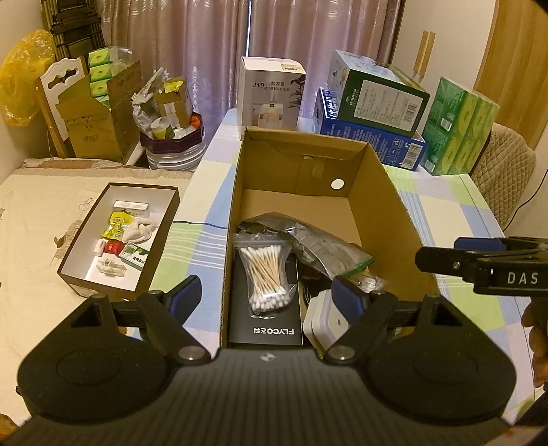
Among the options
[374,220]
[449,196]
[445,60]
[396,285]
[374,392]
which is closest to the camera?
[374,392]

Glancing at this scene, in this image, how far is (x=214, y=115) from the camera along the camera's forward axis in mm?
1565

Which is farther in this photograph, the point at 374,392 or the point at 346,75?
the point at 346,75

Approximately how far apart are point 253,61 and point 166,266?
0.456 m

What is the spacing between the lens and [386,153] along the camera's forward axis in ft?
1.873

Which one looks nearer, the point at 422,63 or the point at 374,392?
the point at 374,392

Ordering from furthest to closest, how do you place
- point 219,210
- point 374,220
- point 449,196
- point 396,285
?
point 449,196 > point 219,210 > point 374,220 > point 396,285

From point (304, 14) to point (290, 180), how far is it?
1251 mm

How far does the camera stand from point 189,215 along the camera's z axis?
1.373 feet

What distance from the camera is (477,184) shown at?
704mm

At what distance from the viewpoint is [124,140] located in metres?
0.970

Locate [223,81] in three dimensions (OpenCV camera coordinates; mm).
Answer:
(-270, -843, 1408)

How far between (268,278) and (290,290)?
2.8cm

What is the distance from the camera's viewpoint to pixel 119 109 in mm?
873

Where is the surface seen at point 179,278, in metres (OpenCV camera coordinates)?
(-0.123, 0.085, 0.338)

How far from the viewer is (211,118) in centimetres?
157.8

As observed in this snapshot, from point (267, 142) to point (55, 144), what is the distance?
3.868ft

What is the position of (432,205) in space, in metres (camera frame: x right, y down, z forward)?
(0.389, -0.027, 0.510)

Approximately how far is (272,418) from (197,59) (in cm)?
167.4

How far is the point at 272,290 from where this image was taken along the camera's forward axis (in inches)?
10.49

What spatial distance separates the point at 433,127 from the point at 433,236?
0.319 m

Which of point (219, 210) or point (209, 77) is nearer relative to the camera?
point (219, 210)

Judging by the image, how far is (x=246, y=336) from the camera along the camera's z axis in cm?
24.5
